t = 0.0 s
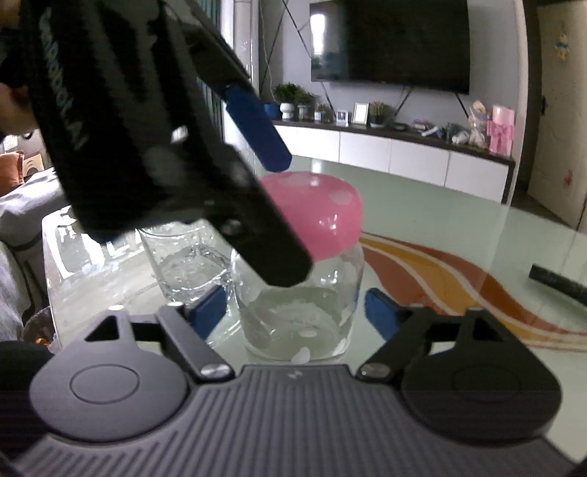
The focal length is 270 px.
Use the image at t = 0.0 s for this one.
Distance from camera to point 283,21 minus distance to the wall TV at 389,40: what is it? approx. 1.7 ft
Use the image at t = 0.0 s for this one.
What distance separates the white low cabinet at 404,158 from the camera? approx. 5.0 ft
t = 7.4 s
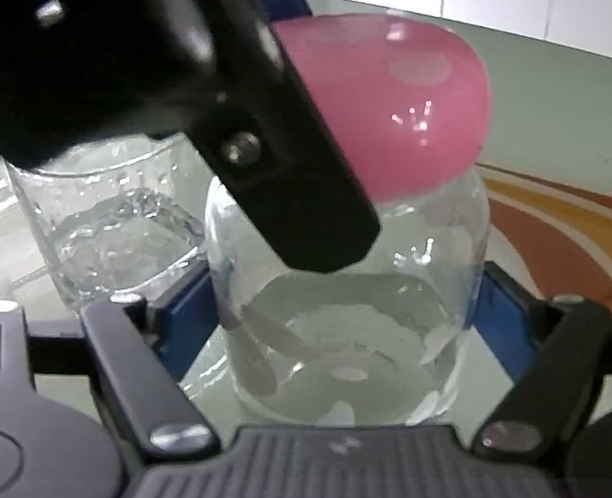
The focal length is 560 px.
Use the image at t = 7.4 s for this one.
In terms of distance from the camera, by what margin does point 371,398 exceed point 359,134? approx. 0.1 ft
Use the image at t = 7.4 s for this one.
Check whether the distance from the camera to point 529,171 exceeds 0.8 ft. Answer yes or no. yes
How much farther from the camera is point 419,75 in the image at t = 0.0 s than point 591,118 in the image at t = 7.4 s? 3.3 ft
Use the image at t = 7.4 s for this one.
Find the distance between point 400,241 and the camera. approx. 0.4 ft
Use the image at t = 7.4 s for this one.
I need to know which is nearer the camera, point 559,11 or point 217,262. point 217,262
